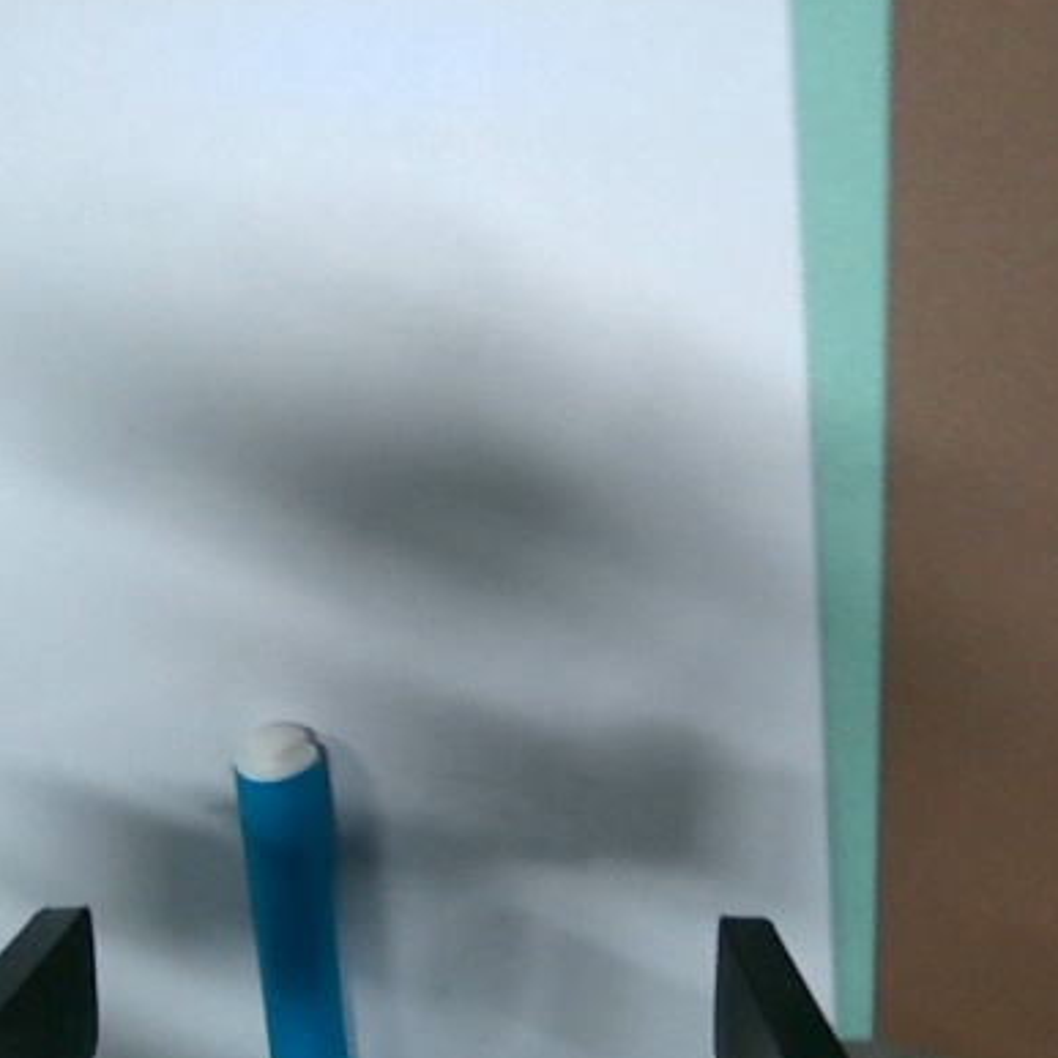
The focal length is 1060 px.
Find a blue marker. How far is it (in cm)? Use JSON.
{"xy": [280, 769], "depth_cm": 19.4}
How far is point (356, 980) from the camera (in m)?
0.21
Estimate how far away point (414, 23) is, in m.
0.17
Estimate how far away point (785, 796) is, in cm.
20.3
